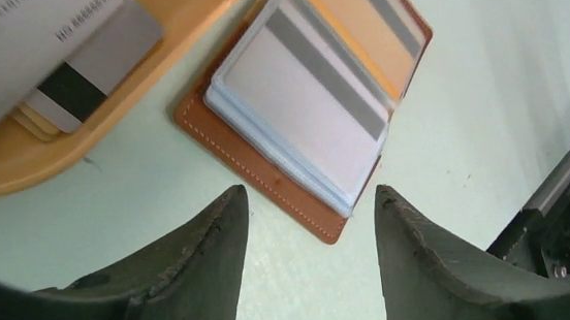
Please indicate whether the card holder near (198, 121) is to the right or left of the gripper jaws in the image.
left
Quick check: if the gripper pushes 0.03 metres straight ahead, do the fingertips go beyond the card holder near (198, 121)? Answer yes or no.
no
